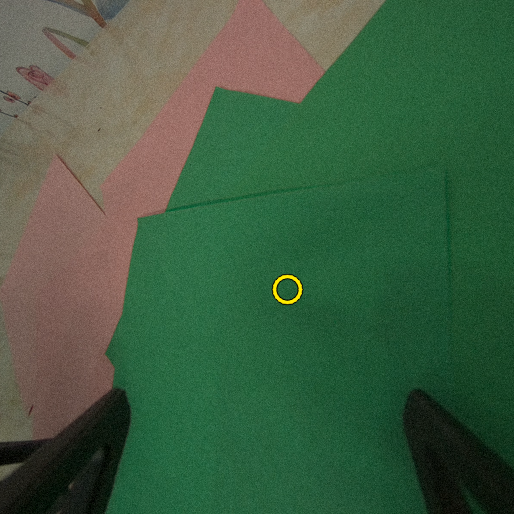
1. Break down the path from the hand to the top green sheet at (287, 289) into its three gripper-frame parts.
Right by 0.8 cm, up by 1.4 cm, forward by 4.6 cm
